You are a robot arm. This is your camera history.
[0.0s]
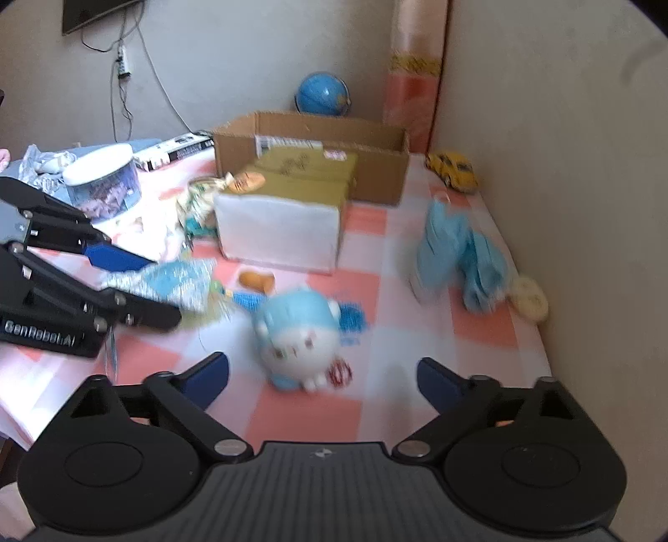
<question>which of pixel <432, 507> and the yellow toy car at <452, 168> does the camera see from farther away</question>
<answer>the yellow toy car at <452, 168></answer>
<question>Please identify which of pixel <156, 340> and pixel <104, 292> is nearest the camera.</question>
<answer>pixel <104, 292></answer>
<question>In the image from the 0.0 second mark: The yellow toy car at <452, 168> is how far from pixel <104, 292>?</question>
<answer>430 millimeters</answer>
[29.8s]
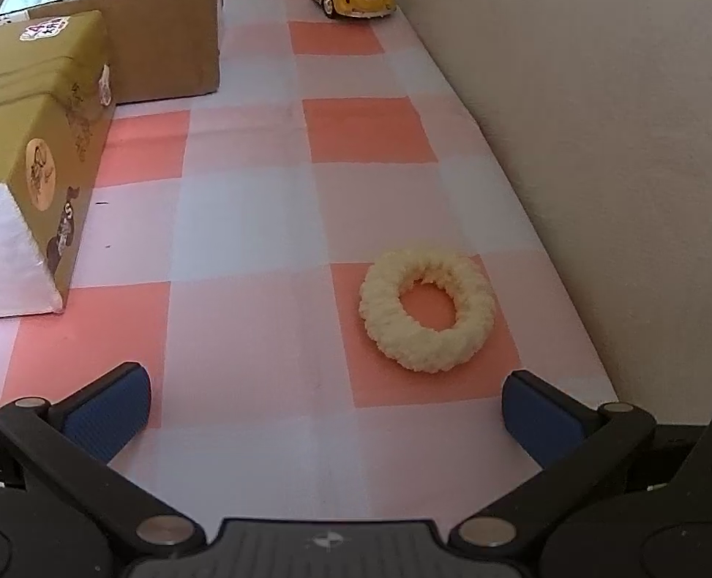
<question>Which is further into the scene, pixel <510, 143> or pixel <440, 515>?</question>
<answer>pixel <510, 143></answer>
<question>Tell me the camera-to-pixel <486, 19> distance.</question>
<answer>235 millimeters</answer>
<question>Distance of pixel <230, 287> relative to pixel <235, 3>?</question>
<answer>273 millimeters</answer>
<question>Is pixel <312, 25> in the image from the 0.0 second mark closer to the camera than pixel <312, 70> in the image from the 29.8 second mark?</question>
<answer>no</answer>
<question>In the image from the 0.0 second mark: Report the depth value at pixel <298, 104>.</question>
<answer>1035 millimeters</answer>
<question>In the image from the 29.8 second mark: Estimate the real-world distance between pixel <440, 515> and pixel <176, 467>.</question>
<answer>71 millimeters</answer>
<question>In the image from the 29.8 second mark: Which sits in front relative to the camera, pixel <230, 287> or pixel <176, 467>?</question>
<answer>pixel <176, 467></answer>
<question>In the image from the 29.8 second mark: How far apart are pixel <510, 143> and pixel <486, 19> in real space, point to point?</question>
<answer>64 millimeters</answer>
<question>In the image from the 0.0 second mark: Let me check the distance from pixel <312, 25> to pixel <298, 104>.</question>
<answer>388 millimeters</answer>
